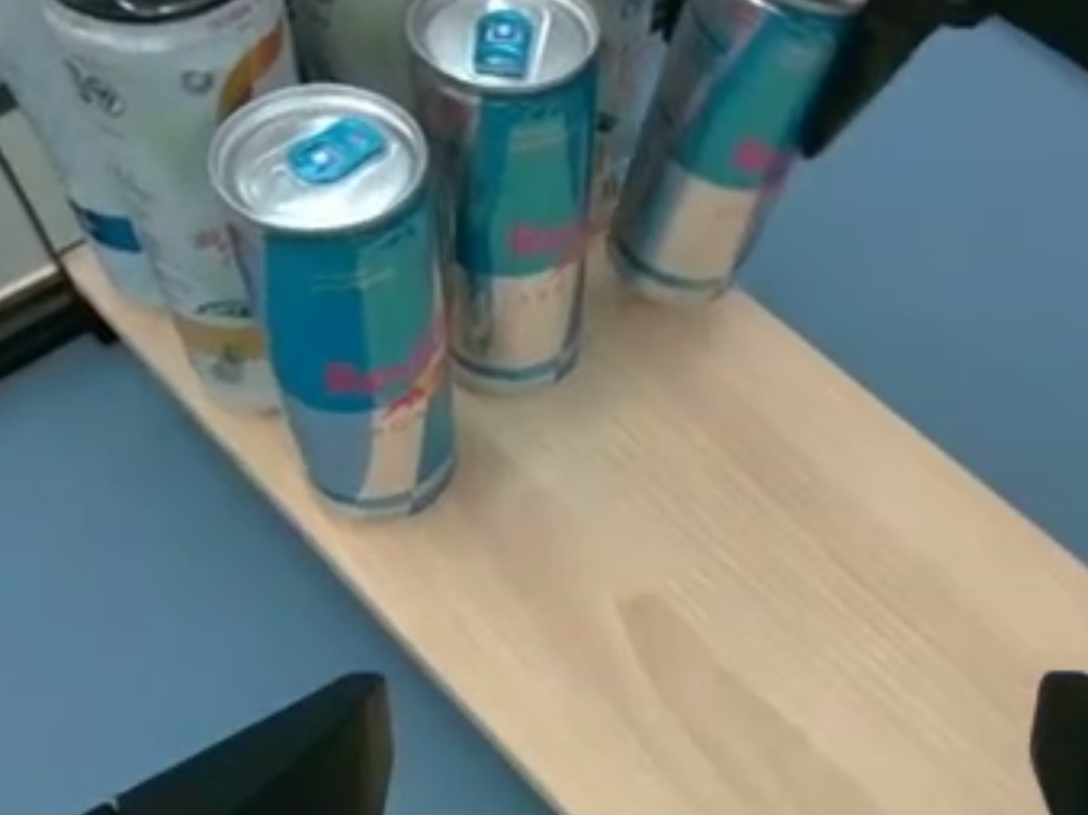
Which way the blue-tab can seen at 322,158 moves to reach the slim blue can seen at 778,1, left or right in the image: right.
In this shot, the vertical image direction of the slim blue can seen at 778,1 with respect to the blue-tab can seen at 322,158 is up.
